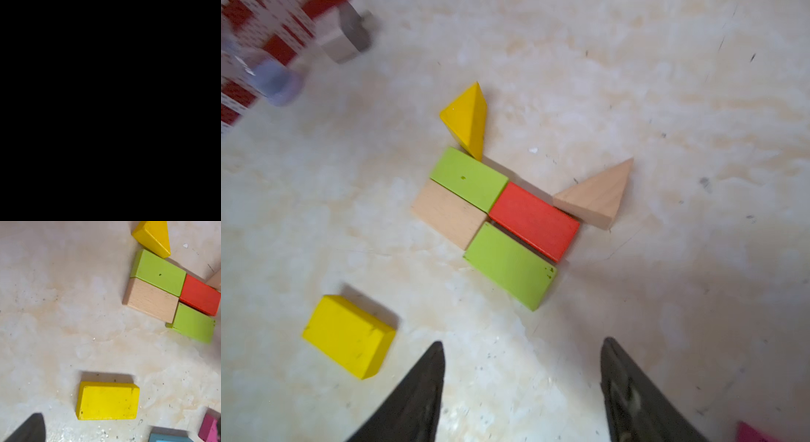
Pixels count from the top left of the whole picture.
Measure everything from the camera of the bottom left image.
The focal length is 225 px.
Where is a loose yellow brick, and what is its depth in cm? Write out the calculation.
Location: (107, 400)
Endpoints: (77, 400), (138, 403)
Span in the image = √((138 − 77)² + (403 − 400)²) = 61 px
Real span ≈ 6.2 cm
Depth = focal length × real span / span in the image = 225 × 6.2 / 61 = 22.9 cm
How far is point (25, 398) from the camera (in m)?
0.201
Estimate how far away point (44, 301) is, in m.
0.209
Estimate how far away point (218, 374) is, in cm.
30.0
